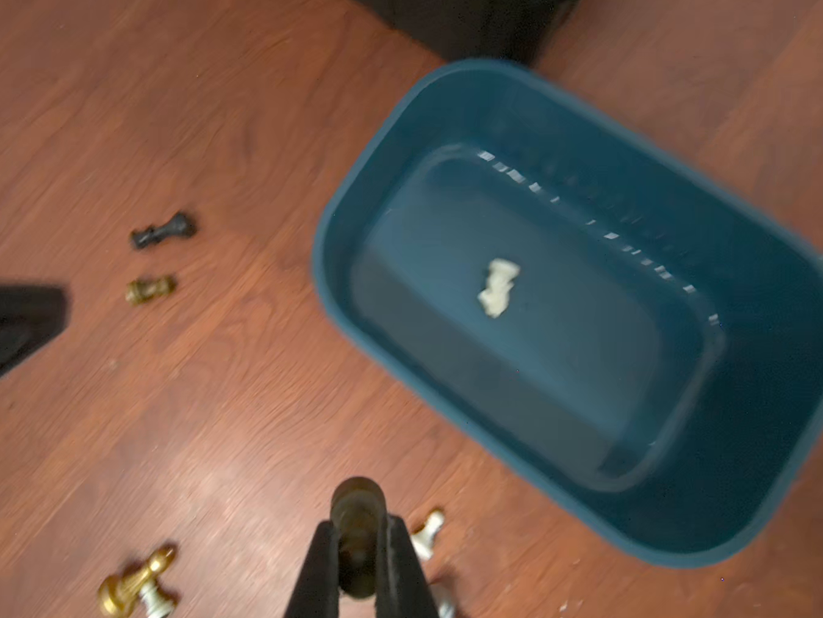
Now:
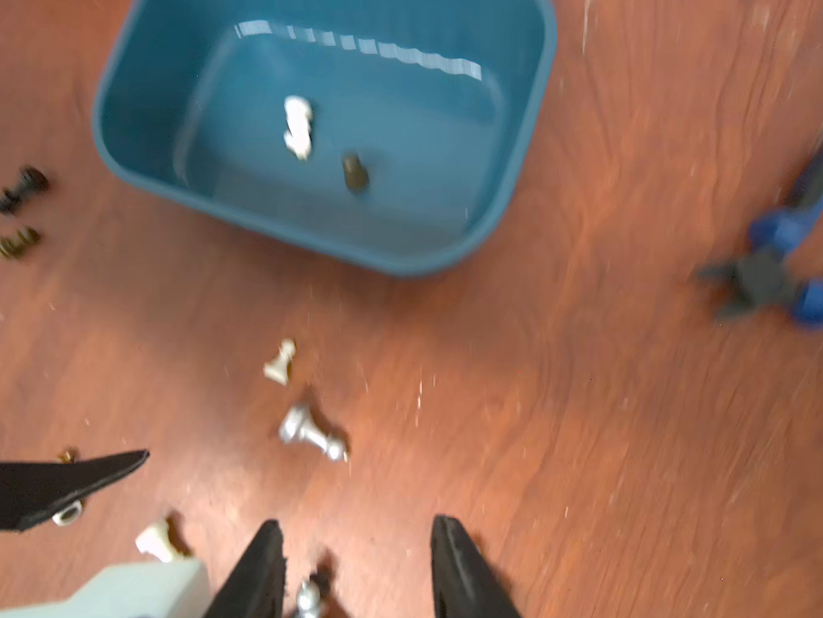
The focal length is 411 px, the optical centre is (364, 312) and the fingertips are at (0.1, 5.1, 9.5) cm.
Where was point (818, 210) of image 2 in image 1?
out of view
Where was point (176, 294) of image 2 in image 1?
[320, 411]
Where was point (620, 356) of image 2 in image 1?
out of view
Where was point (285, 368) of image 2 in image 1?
[430, 542]
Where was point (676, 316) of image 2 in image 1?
out of view
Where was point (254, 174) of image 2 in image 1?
[430, 306]
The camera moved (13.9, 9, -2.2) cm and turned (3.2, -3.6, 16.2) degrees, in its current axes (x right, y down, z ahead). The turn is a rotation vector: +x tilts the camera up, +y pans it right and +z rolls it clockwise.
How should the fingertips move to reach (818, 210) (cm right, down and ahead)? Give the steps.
Same point in image 1: out of view, so can't triangulate
Depth ≈ 20.0 cm
Right of the camera ≈ 22.2 cm
Down from the camera ≈ -4.6 cm
From the fingertips = (right, down, depth) − fingertips = (22.2, -4.6, 20.0) − (0.1, 5.1, 9.5) = (22.1, -9.7, 10.5) cm
Between the fingers? no
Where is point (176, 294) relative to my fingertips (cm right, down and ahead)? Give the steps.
Same point in image 1: (320, 411)
Lens distortion: small
Corrected for the turn = (320, 411) rotated by (-3.2, 3.6, -16.2) degrees = (378, 440)
Parallax in x = 378 − 176 = 202 px
Pixels from centre = 378 − 364 = 14 px
Depth = (focal length × move right − pixels from centre × move ahead) / parallax = (411 × 13.9 − 14 × (-2.2)) / 202 = (5712.9 − (-30.8)) / 202 = 5743.7 / 202 = 28.4 cm
Right of the camera = (x − centre x) × depth / focal length = (176 − 364) × 28.4 / 411 = -13.0 cm
Down from the camera = (y − centre y) × depth / focal length = (294 − 312) × 28.4 / 411 = -1.2 cm
From the fingertips = (right, down, depth) − fingertips = (-13.0, -1.2, 28.4) − (0.1, 5.1, 9.5) = (-13.1, -6.3, 18.9) cm
Between the fingers? no
